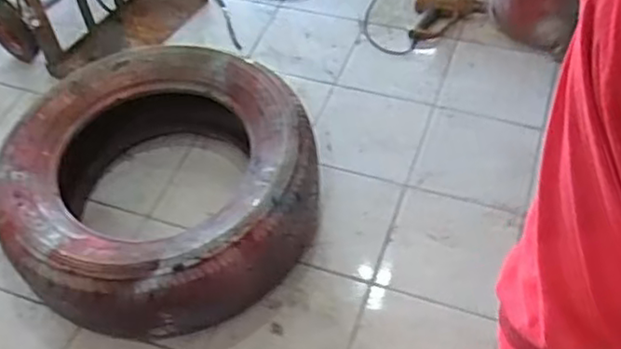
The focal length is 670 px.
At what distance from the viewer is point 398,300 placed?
1.509 meters

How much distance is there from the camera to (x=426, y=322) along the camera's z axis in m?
1.478

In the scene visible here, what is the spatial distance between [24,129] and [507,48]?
1379mm

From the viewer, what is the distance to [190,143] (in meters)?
1.756

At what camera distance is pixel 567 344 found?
0.368m

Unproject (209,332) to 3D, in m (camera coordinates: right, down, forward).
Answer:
(-0.219, 0.342, 1.453)

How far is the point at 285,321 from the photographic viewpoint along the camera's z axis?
147.9 cm

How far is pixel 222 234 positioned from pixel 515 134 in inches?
35.02

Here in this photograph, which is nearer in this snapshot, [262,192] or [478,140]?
[262,192]

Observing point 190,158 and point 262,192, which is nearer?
point 262,192

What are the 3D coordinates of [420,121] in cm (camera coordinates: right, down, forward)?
(29.5, -14.3, 180.3)

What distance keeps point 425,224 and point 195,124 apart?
650 mm

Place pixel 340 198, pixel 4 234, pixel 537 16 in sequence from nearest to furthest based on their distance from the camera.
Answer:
pixel 4 234 → pixel 340 198 → pixel 537 16

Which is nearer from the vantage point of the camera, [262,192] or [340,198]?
[262,192]

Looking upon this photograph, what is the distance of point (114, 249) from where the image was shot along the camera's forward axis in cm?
133.1

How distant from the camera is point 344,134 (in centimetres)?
181.5

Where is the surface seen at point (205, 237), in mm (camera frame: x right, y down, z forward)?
(-210, 126, 1337)

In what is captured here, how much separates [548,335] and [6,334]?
4.586 feet

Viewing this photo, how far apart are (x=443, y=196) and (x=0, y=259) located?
3.558ft

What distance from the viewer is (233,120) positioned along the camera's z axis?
180.0 cm

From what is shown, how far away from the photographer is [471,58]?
79.10 inches

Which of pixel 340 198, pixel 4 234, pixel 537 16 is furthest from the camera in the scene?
pixel 537 16

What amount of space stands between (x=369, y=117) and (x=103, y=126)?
695mm
